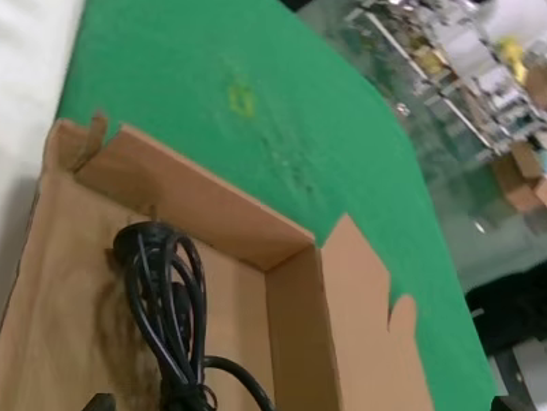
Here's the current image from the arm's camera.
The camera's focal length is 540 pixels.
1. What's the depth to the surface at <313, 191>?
The depth is 56.3 centimeters.
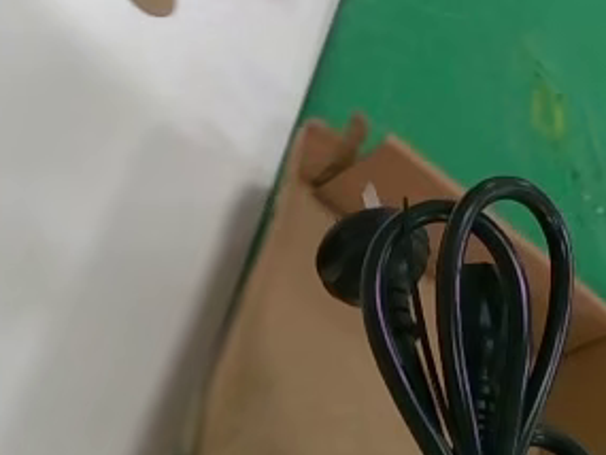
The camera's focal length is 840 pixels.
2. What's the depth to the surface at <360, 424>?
The depth is 36.1 centimeters.
